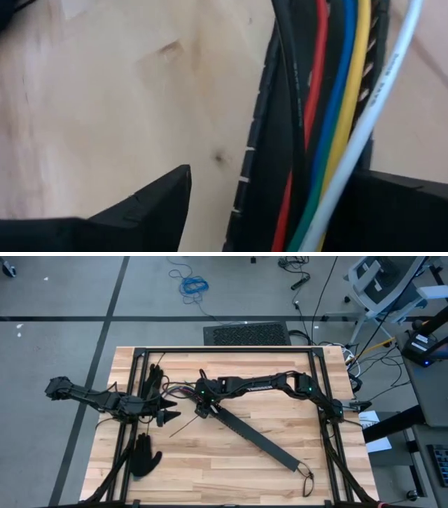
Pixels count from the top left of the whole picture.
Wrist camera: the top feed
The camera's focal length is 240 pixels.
- camera to the spot at pixel <352, 159> distance pls
(Unit: centimetres)
- Its depth is about 8 centimeters.
- If I drew a straight line from the spot at pixel <214, 237> to the spot at pixel <352, 159>, how long would it be? (Unit: centimetres)
- Best guess: 10 centimeters.
- Depth reading at the spot at pixel <170, 72>? (Unit: centimetres)
- Roughly 18 centimeters.
- Depth to the spot at pixel <226, 244>, please. (Unit: centimetres)
- Looks like 14 centimeters.
- How far does the camera sit from the spot at pixel <426, 213>? (Unit: centimetres)
- I'd estimate 6 centimeters.
- I'd like to know the distance between the spot at pixel <170, 72> and the spot at pixel <426, 213>. (Unit: centimetres)
- ~17 centimeters
- How much more distant from the viewpoint is the spot at pixel <54, 112> than the spot at pixel <431, 70>? (Unit: centimetres)
- The spot at pixel <54, 112> is 6 centimeters farther back.
- Kindly provide the distance between the spot at pixel <431, 70> and the spot at pixel <54, 112>. (Unit: centimetres)
- approx 27 centimeters
